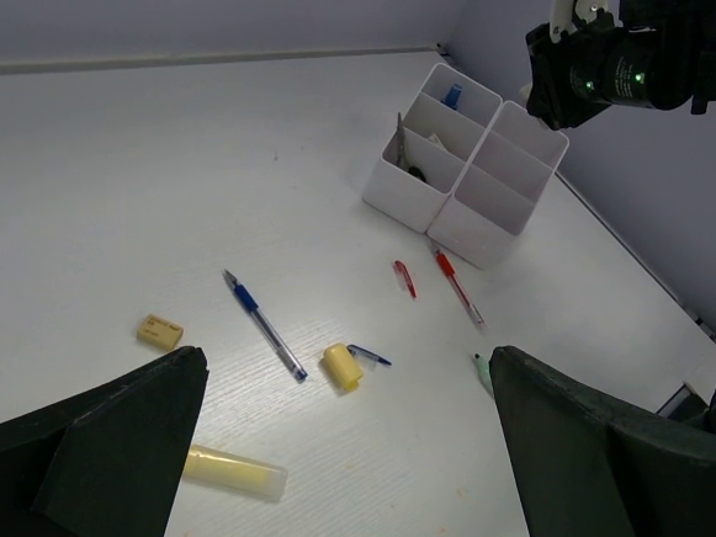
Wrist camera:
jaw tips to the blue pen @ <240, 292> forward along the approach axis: 22 centimeters.
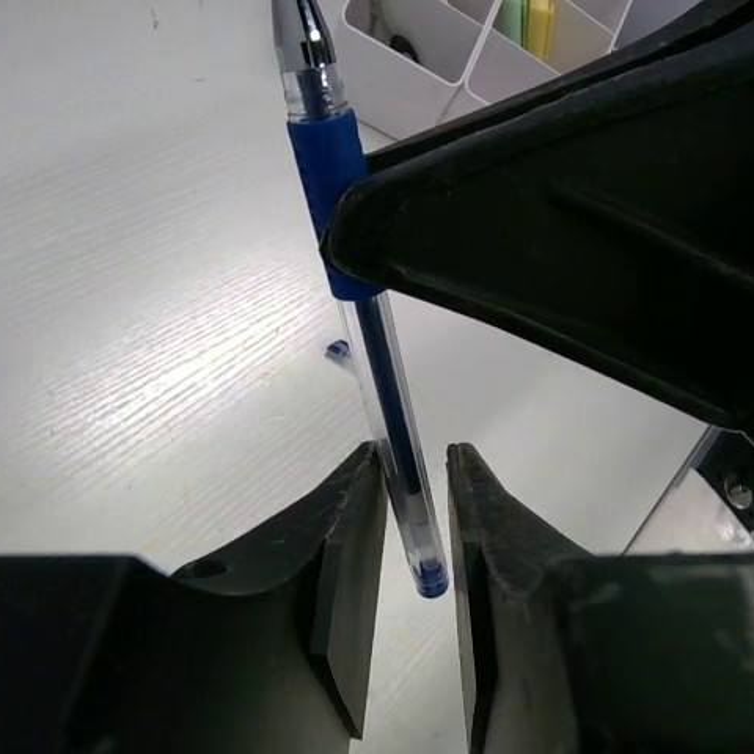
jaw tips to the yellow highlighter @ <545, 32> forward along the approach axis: 42 centimeters.
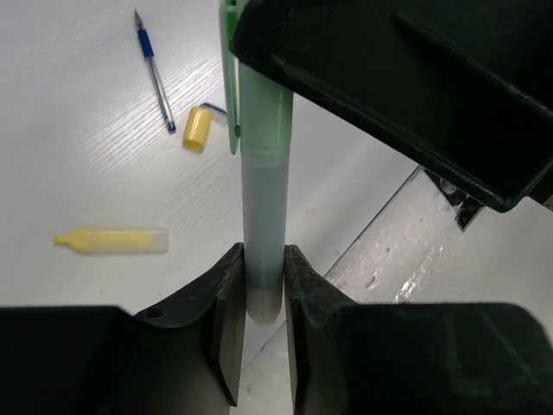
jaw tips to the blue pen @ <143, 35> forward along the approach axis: 29 centimeters.
